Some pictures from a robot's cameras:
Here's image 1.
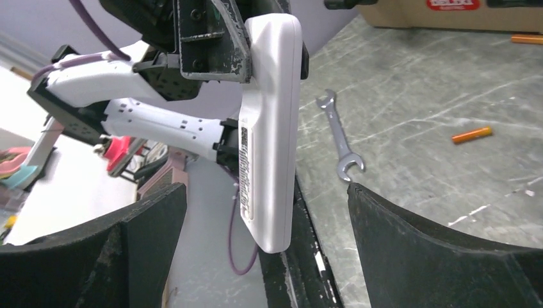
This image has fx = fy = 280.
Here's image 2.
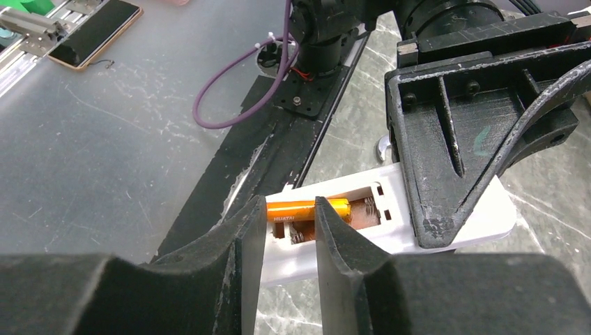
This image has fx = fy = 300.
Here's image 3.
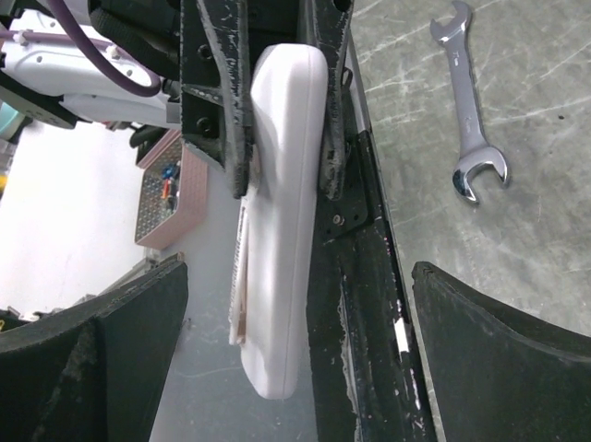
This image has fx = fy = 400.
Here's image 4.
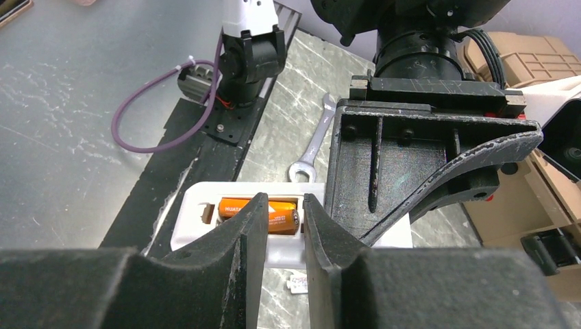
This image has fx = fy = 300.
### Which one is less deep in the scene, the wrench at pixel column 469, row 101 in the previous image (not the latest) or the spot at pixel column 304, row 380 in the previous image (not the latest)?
The wrench at pixel column 469, row 101 in the previous image (not the latest)

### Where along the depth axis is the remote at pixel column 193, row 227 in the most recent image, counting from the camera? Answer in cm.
About 16.6 centimetres

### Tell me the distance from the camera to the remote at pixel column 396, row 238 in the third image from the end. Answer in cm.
About 13.9 centimetres

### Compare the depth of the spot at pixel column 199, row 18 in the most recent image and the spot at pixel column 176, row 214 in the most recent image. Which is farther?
The spot at pixel column 199, row 18 in the most recent image

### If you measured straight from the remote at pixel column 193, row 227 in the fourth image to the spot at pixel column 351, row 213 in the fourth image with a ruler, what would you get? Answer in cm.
About 8.7 centimetres

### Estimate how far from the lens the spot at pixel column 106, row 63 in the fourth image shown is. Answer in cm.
About 47.7 centimetres

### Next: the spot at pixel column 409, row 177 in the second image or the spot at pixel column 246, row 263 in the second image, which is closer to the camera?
The spot at pixel column 246, row 263 in the second image

